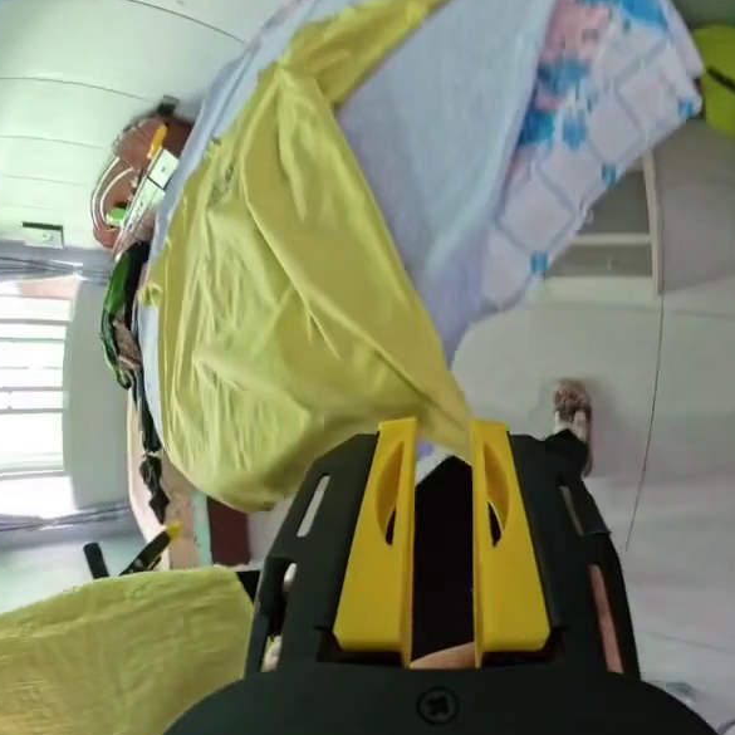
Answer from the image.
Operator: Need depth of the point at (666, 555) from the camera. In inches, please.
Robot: 24.6 inches
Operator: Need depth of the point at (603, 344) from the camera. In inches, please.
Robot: 34.4 inches
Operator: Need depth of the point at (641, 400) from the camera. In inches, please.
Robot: 30.3 inches
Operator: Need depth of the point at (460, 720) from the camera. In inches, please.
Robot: 1.2 inches
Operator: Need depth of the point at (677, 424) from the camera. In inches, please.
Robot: 26.8 inches
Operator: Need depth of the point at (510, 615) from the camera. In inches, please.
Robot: 2.0 inches
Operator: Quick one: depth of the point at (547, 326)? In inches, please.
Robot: 39.9 inches
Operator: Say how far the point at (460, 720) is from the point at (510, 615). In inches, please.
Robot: 1.0 inches
